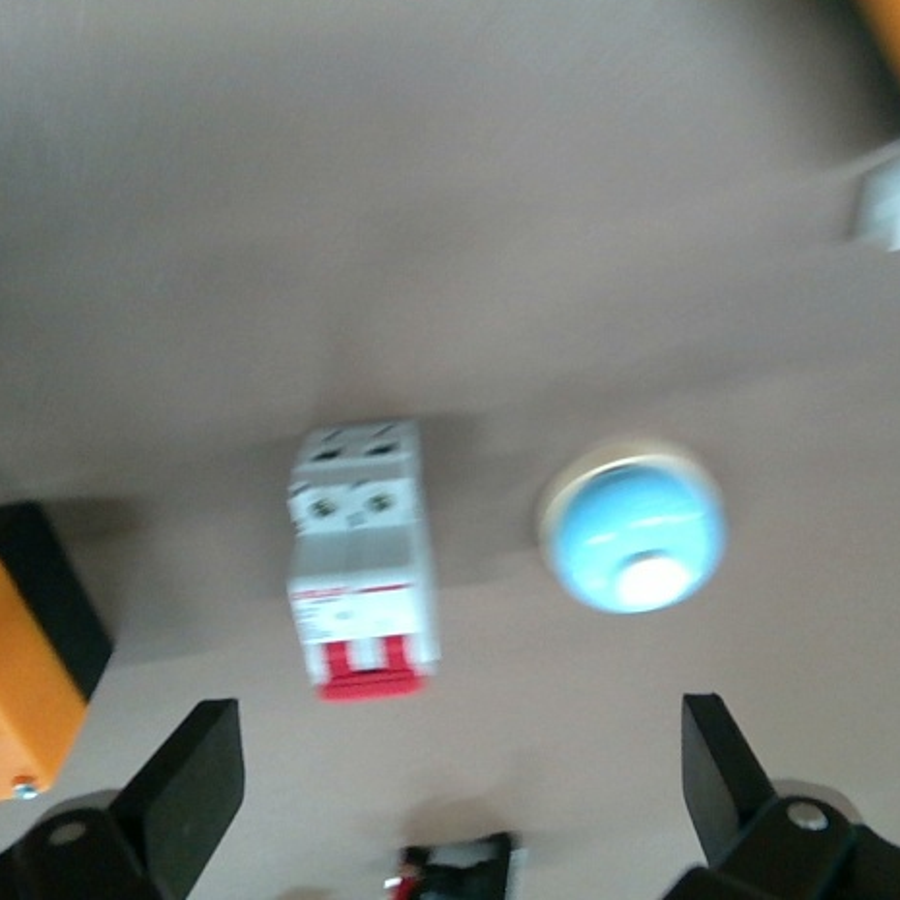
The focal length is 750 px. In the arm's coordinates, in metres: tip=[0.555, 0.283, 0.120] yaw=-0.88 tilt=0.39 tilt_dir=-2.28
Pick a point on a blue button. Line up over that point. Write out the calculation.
Blue button: pixel (633, 531)
Spot straight below the gripper: (453, 442)
Gap right in the image: about 0.059 m
Gap up in the image: about -0.019 m
Image right, in the arm's axes = (cos(yaw), sin(yaw)) = (cos(-0.88), sin(-0.88)) = (0.637, -0.771)
Image up, in the arm's axes = (-sin(yaw), cos(yaw)) = (0.771, 0.637)
Move = gap right * image right + gap up * image up = 0.059 * (0.637, -0.771) + (-0.019) * (0.771, 0.637) = (0.023, -0.058) m
Target = tip + move = (0.555, 0.283) + (0.023, -0.058) = (0.578, 0.225) m
Length of the move = sqrt(0.023^2 + (-0.058)^2) = 0.062 m
Lined up before the move (within 0.02 m)? 0.062 >= 0.02, so no
